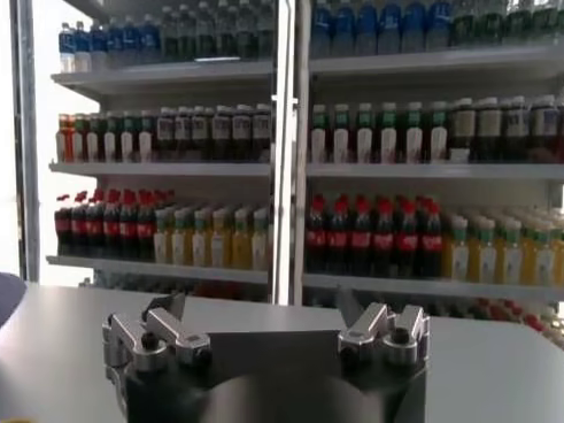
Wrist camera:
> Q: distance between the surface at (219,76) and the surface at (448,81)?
2.7 ft
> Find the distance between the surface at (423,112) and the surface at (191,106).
3.0 ft
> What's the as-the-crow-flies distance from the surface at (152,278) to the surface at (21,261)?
1.6 ft
